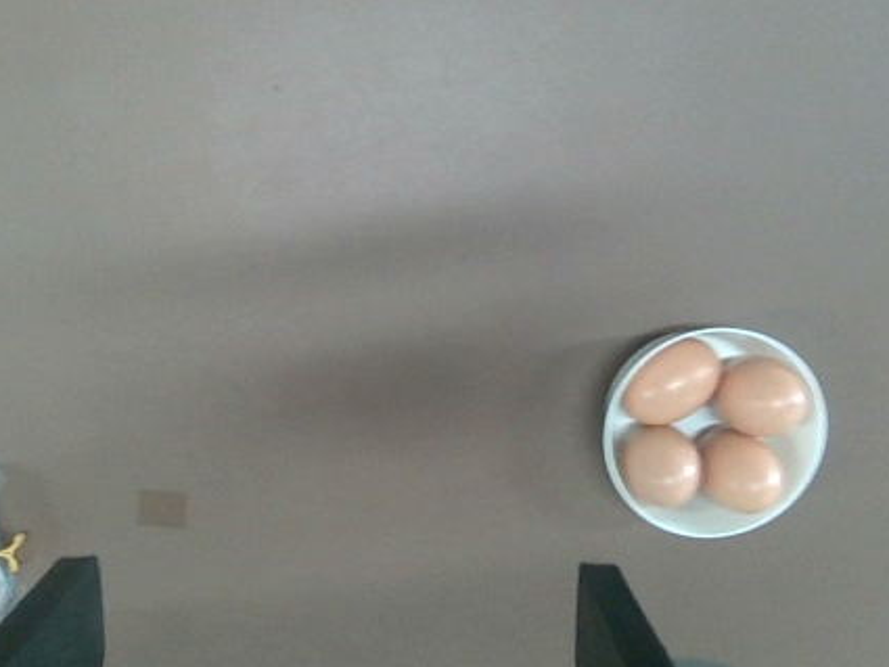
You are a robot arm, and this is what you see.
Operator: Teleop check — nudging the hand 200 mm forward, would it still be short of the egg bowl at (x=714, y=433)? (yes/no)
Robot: yes
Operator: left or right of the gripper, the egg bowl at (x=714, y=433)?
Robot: right
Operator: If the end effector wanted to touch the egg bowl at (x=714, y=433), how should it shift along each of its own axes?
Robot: right 193 mm, down 60 mm, forward 292 mm
